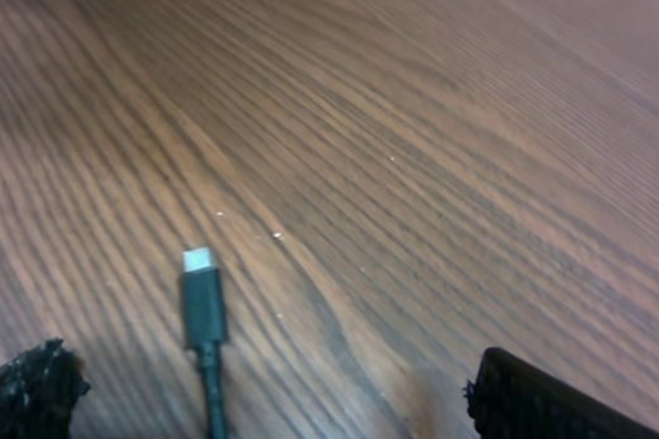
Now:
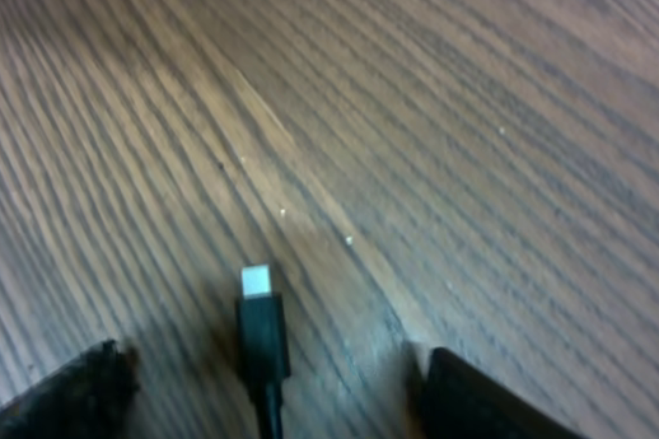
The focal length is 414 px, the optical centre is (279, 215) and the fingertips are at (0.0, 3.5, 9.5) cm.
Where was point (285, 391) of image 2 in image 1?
[226, 360]
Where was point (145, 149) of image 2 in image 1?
[99, 165]
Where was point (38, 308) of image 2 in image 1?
out of view
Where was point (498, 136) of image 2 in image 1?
[389, 162]
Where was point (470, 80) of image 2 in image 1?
[365, 125]
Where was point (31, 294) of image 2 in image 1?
out of view
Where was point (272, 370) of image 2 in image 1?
[210, 327]
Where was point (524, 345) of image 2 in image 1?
[426, 314]
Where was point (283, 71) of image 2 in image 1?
[219, 113]
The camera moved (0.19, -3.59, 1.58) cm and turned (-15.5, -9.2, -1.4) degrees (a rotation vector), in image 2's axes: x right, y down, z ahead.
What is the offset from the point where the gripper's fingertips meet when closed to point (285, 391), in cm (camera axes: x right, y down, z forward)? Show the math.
In image 1: (226, 360)
Lens distortion: small
Without the rotation = (226, 360) rotated by (15.5, 9.2, 1.4) degrees = (292, 241)
Parallax in y = 241 - 391 = -150 px
Pixels from centre = 241 - 215 = 26 px
Depth = (focal length * move down - pixels from centre * move ahead) / parallax = (414 * (-3.59) - 26 * 1.58) / (-150) = (-1486.26 - 41.08) / (-150) = -1527.34 / (-150) = 10.2 cm
Right of the camera = (x - centre x) * depth / focal length = (285 - 279) * 10.2 / 414 = 0.1 cm
Down from the camera = (y - centre y) * depth / focal length = (391 - 215) * 10.2 / 414 = 4.3 cm
Offset = (right, down, depth) - fingertips = (0.1, 4.3, 10.2) - (0.0, 3.5, 9.5) = (0.1, 0.8, 0.7) cm
Would the fingertips close on that exact spot? maybe
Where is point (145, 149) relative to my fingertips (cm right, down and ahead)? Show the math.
In image 1: (99, 165)
Lens distortion: small
Without the rotation = (99, 165) rotated by (15.5, 9.2, 1.4) degrees = (167, 47)
Parallax in y = 47 - 149 = -102 px
Pixels from centre = 47 - 215 = -168 px
Depth = (focal length * move down - pixels from centre * move ahead) / parallax = (414 * (-3.59) - (-168) * 1.58) / (-102) = (-1486.26 - (-265.44)) / (-102) = -1220.82 / (-102) = 12.0 cm
Right of the camera = (x - centre x) * depth / focal length = (145 - 279) * 12.0 / 414 = -3.9 cm
Down from the camera = (y - centre y) * depth / focal length = (149 - 215) * 12.0 / 414 = -1.9 cm
Offset = (right, down, depth) - fingertips = (-3.9, -1.9, 12.0) - (0.0, 3.5, 9.5) = (-3.9, -5.4, 2.5) cm
Would the fingertips close on that exact spot? no
